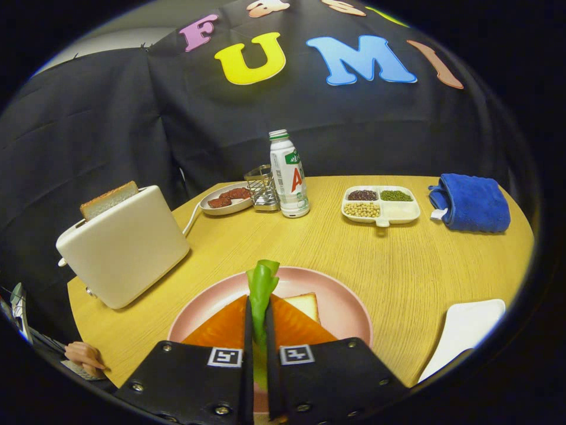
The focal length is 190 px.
Looking at this photo, what's the depth of the bottle located at (x=289, y=174)? approx. 6.1 inches
Can you tell me which is farther away, the plate located at (x=346, y=307) or the toaster located at (x=124, y=247)? the toaster
Depth to the point at (x=111, y=288), please. approx. 3.3 inches
How far does the plate located at (x=346, y=307) sit from the bottle located at (x=289, y=174)? approx. 4.7 inches
From where this photo was taken, how far away is the point at (x=231, y=129)? approx. 12.0 inches
depth of the point at (x=197, y=236) approx. 6.9 inches
I need to know which is nearer the camera, the point at (x=337, y=225) or the point at (x=328, y=162). the point at (x=337, y=225)
